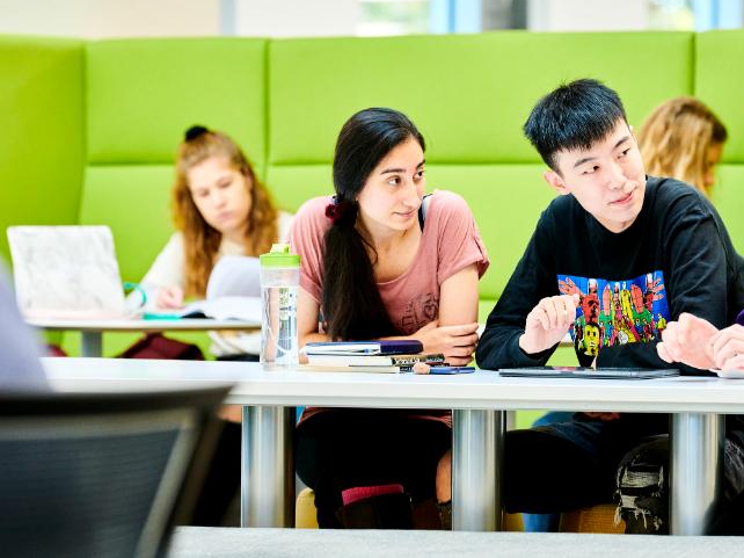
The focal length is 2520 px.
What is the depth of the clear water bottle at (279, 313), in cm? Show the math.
Edges: (279, 243), (279, 367)
Real size ≈ 19.3 cm
Apparent size = 367 - 243 = 124 px
Distance = focal length · real size / apparent size = 2520 · 19.3 / 124 = 392.2 cm
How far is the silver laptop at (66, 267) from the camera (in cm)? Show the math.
Edges: (13, 273), (120, 273)
Real size ≈ 29.0 cm
Apparent size = 120 - 13 = 107 px
Distance = focal length · real size / apparent size = 2520 · 29.0 / 107 = 683.0 cm
